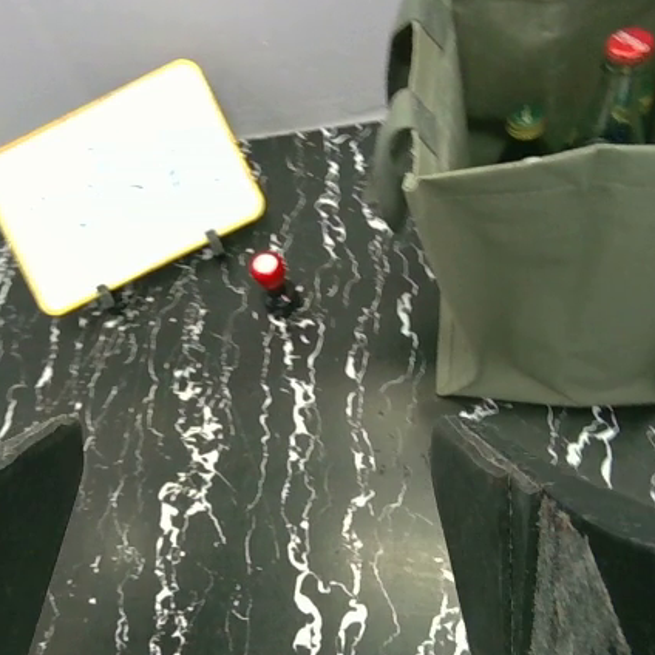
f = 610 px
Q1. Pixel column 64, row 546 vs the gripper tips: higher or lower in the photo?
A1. lower

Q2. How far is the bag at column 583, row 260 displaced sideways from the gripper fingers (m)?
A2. right 0.204 m

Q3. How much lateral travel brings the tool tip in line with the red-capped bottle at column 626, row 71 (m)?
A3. right 0.225 m

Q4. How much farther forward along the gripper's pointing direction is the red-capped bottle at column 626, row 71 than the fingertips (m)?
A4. around 0.295 m

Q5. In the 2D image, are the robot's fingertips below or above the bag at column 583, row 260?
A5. below

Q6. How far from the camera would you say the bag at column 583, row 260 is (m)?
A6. around 0.396 m

